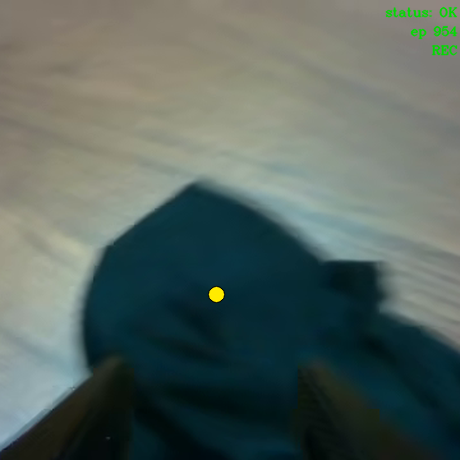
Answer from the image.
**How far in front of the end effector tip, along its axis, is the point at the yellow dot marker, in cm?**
Around 16.8 centimetres to go.

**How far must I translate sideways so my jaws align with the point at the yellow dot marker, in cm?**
That's 0.2 centimetres to the right.

